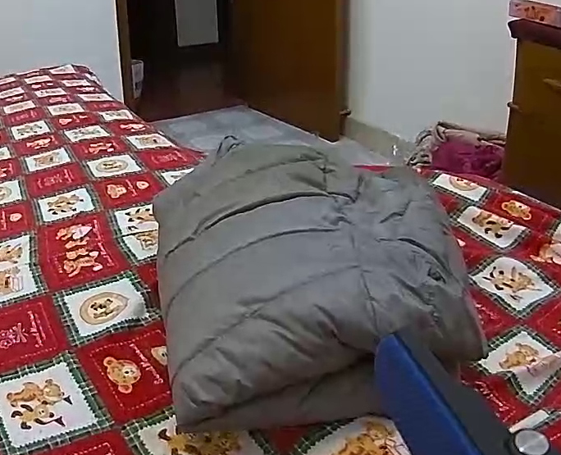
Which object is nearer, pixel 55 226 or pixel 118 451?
pixel 118 451

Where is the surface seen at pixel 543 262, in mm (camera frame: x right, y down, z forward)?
(317, 46, 543)

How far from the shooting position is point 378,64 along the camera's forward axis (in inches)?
87.78

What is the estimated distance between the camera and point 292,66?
265.1 cm

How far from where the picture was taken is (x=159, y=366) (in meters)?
0.415

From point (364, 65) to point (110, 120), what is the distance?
1.631 metres

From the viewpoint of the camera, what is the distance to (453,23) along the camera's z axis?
69.96 inches

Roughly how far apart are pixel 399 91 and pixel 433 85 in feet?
0.686

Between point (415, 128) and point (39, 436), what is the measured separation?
2059 mm

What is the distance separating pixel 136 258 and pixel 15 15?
2.162 meters

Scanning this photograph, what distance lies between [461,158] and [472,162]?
38mm

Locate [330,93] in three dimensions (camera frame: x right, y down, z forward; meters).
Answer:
(0.264, -0.662, 2.474)

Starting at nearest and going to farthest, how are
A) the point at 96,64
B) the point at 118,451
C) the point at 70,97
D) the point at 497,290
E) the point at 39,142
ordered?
the point at 118,451 → the point at 497,290 → the point at 39,142 → the point at 70,97 → the point at 96,64

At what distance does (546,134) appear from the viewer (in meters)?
1.029

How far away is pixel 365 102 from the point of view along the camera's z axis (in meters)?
2.379

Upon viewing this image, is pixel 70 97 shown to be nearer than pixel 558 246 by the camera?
No

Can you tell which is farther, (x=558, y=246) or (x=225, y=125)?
(x=225, y=125)

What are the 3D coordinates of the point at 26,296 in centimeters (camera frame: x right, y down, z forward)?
(-26.5, 7.8, 48.3)

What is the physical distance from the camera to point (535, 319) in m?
0.467

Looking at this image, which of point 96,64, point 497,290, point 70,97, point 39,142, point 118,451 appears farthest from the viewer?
point 96,64

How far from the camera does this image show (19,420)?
0.348m

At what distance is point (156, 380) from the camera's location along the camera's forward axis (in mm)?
400

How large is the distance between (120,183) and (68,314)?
0.296 m
